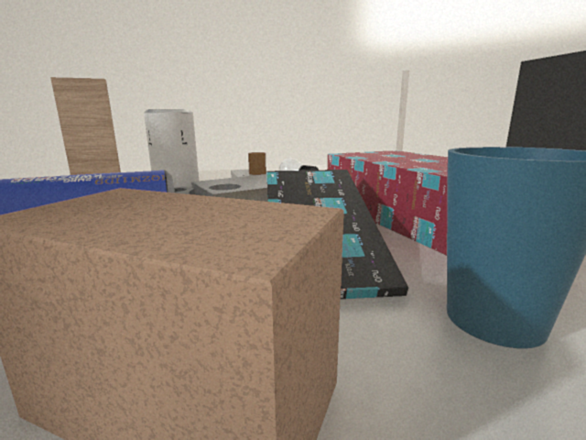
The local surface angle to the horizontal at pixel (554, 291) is 83°.
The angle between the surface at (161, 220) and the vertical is 90°.
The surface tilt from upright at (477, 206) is 7°.
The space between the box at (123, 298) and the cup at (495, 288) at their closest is 7 cm.
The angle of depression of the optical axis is 17°.
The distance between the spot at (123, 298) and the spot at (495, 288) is 16 cm.
